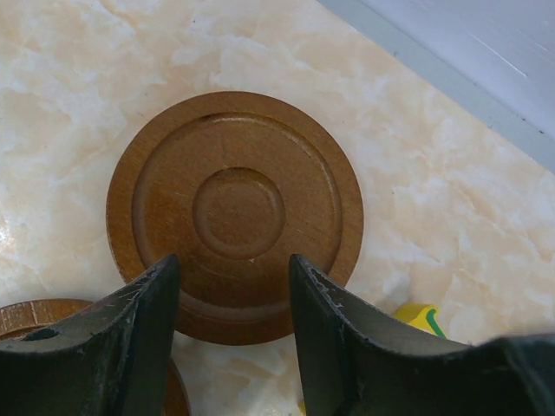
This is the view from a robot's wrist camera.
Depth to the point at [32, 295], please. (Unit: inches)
It's about 5.6 in away.
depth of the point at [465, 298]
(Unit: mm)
Roughly 185 mm from the viewpoint.
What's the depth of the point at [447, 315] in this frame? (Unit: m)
0.181 m.
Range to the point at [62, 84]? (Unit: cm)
16.3 cm or so.
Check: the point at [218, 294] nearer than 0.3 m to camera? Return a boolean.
true
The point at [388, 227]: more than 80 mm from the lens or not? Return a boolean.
true
